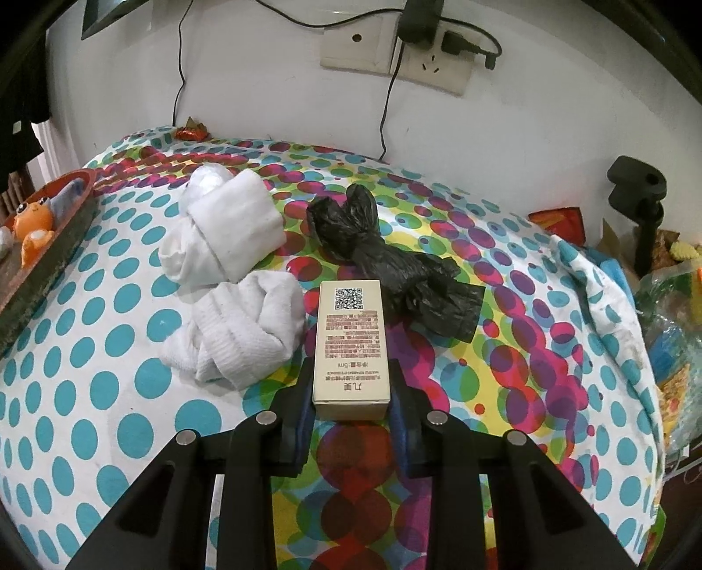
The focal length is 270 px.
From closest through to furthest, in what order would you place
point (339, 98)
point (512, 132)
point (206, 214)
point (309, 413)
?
point (309, 413) → point (206, 214) → point (512, 132) → point (339, 98)

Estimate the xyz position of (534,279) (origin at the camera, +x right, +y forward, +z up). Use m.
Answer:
(0.167, 0.204, 0.017)

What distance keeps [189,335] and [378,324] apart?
0.274ft

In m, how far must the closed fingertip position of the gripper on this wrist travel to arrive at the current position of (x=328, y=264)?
0.079

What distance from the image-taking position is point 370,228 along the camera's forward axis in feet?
0.561

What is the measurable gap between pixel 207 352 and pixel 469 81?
1.082ft

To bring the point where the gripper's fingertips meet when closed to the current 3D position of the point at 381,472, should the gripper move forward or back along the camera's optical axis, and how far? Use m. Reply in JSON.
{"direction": "back", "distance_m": 0.028}

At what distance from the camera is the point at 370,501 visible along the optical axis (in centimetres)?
9.2

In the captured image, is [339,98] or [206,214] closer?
[206,214]

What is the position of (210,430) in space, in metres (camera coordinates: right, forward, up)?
(-0.064, 0.102, -0.061)

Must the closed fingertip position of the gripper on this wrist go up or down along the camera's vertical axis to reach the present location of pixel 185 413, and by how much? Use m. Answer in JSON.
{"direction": "down", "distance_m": 0.019}

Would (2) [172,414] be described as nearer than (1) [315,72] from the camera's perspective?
Yes

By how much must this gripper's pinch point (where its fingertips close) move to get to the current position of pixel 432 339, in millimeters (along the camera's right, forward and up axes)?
(47, 22, 12)

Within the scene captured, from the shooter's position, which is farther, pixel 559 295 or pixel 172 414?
pixel 559 295

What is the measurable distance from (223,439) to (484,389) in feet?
0.432

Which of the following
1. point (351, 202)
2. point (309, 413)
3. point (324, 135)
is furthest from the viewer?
point (324, 135)

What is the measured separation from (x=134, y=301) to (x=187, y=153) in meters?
0.273

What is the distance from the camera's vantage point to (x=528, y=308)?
0.588 ft

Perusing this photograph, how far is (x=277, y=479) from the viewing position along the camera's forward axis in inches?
3.71

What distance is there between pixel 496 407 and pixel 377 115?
1.030 feet

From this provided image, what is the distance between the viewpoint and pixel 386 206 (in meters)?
0.239

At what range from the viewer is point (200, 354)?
99 millimetres

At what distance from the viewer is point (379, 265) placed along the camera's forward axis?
139 millimetres

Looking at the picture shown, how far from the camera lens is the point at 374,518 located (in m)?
0.087

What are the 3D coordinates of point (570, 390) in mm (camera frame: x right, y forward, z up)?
(140, 122, -59)

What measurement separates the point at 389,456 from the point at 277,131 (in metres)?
0.388

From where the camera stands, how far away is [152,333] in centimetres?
12.7
